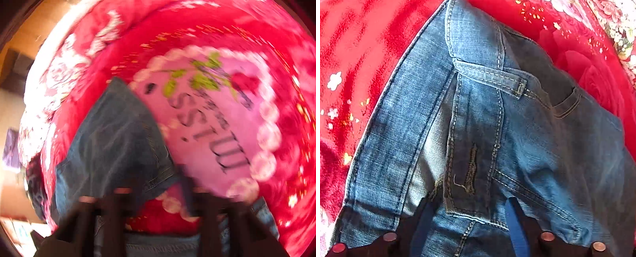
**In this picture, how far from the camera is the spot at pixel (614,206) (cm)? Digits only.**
19.7

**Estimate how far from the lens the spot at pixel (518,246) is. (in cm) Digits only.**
7.7

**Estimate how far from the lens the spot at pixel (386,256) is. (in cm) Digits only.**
5.3

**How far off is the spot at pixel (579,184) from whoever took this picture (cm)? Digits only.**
13.9

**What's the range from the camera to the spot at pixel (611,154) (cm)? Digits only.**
18.8

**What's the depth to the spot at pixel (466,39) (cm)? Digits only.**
10.8

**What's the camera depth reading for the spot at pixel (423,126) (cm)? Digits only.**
11.4

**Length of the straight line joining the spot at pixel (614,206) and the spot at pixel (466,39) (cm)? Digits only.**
28.4

